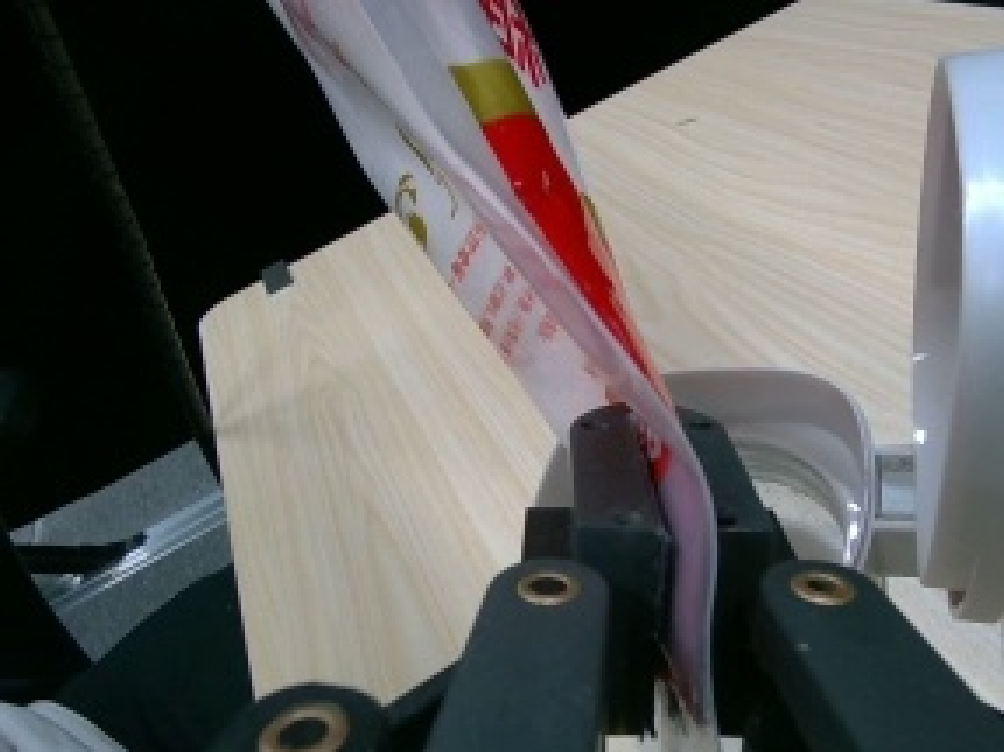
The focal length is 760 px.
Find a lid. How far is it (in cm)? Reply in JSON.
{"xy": [998, 285], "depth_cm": 8.6}
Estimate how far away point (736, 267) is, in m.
0.401
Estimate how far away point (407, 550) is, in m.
0.328
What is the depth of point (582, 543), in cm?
7.9
